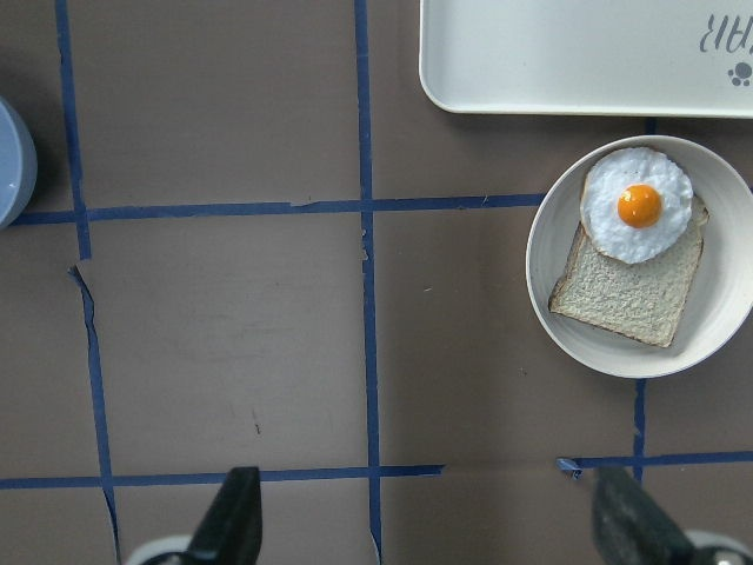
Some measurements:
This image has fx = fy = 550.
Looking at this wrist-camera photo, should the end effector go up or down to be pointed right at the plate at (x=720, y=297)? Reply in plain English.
Go up.
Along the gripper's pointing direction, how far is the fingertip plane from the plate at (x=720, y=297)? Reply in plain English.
The plate at (x=720, y=297) is 0.314 m ahead.
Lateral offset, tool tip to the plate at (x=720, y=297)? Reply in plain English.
It comes to 0.278 m to the right.
